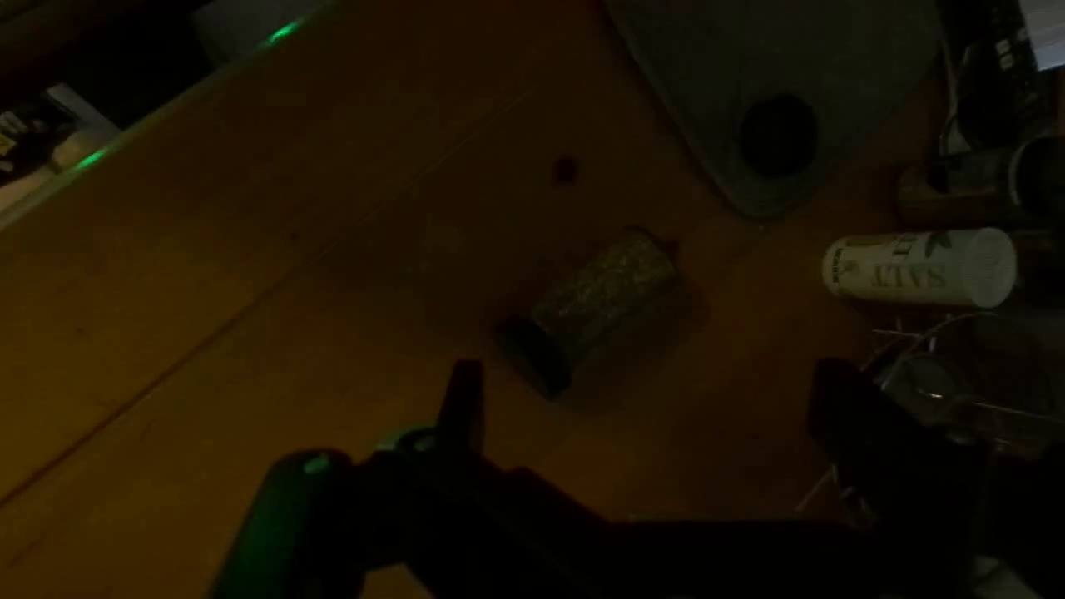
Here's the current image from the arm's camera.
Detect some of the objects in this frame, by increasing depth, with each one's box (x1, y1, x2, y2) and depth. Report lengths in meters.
1. dark cylindrical container: [498, 230, 680, 399], 0.277 m
2. dark cylindrical container: [897, 137, 1065, 229], 0.333 m
3. gray cutting board: [605, 0, 939, 218], 0.363 m

